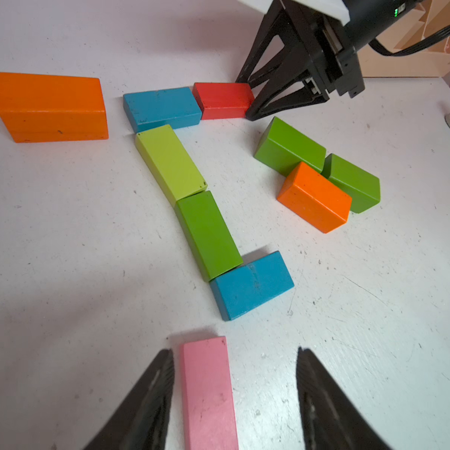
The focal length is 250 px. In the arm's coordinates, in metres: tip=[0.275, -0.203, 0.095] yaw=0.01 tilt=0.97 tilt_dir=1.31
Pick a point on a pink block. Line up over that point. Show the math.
Pink block: at (207, 389)
Going straight down, the gripper lands at: (192, 359)
Gap right in the picture: about 0.010 m
Gap up in the picture: about -0.015 m
Picture right, in the arm's axes = (cos(yaw), sin(yaw)) = (cos(0.01), sin(0.01)) = (1.000, 0.010)
Picture up, in the arm's axes = (-sin(yaw), cos(yaw)) = (-0.010, 1.000)
Move = gap right * picture right + gap up * picture up = 0.010 * (1.000, 0.010) + (-0.015) * (-0.010, 1.000) = (0.010, -0.015) m
Target = tip + move = (0.275, -0.203) + (0.010, -0.015) = (0.285, -0.218) m
Length of the move = sqrt(0.010^2 + (-0.015)^2) = 0.018 m
Already lined up (within 0.02 m)? 0.018 < 0.02, so yes
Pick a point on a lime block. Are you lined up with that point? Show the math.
Lime block: at (170, 164)
Going straight down, the gripper lands at: (192, 359)
Gap right in the picture: about -0.027 m
Gap up in the picture: about 0.126 m
Picture right, in the arm's axes = (cos(yaw), sin(yaw)) = (cos(0.01), sin(0.01)) = (1.000, 0.010)
Picture up, in the arm's axes = (-sin(yaw), cos(yaw)) = (-0.010, 1.000)
Move = gap right * picture right + gap up * picture up = -0.027 * (1.000, 0.010) + 0.126 * (-0.010, 1.000) = (-0.028, 0.126) m
Target = tip + move = (0.275, -0.203) + (-0.028, 0.126) = (0.247, -0.077) m
Length of the move = sqrt((-0.028)^2 + 0.126^2) = 0.129 m
Lined up (within 0.02 m)? 0.129 >= 0.02, so no
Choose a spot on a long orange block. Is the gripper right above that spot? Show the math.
Long orange block: at (49, 105)
Going straight down, the gripper lands at: (192, 359)
Gap right in the picture: about -0.108 m
Gap up in the picture: about 0.137 m
Picture right, in the arm's axes = (cos(yaw), sin(yaw)) = (cos(0.01), sin(0.01)) = (1.000, 0.010)
Picture up, in the arm's axes = (-sin(yaw), cos(yaw)) = (-0.010, 1.000)
Move = gap right * picture right + gap up * picture up = -0.108 * (1.000, 0.010) + 0.137 * (-0.010, 1.000) = (-0.109, 0.136) m
Target = tip + move = (0.275, -0.203) + (-0.109, 0.136) = (0.166, -0.067) m
Length of the move = sqrt((-0.109)^2 + 0.136^2) = 0.174 m
Lined up (within 0.02 m)? 0.174 >= 0.02, so no
